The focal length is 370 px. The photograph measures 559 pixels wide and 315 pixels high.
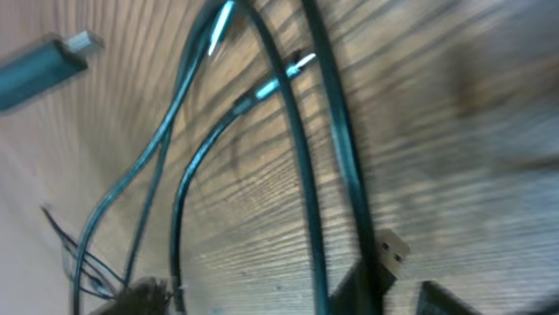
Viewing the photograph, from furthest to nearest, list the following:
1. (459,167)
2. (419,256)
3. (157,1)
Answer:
(157,1), (419,256), (459,167)

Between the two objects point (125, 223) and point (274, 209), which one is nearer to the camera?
point (274, 209)

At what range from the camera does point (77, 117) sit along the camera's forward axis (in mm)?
319

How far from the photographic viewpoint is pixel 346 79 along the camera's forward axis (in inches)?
5.19

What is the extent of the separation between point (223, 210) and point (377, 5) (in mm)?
165

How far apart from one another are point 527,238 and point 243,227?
0.16 metres

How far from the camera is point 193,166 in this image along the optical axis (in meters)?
0.23

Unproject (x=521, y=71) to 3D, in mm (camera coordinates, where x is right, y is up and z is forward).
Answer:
(65, 23, 96)

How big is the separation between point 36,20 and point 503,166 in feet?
0.99

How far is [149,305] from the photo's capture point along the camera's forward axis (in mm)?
82

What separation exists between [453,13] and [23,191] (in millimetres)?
765

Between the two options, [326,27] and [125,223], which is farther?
[125,223]

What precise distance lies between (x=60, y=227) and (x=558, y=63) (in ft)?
2.31

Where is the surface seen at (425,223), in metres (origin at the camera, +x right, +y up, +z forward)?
(0.057, -0.026, 0.142)

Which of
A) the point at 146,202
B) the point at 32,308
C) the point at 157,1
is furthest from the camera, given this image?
the point at 32,308

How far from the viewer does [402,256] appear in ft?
0.50

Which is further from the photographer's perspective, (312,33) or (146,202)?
(146,202)

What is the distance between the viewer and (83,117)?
30.9cm

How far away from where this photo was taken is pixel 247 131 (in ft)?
0.60

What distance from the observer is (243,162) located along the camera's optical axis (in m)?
0.20

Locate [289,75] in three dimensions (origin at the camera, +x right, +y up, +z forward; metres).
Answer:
(0.004, 0.032, 0.146)

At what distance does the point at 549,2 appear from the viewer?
3.34 inches

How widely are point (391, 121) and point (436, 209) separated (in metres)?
0.04
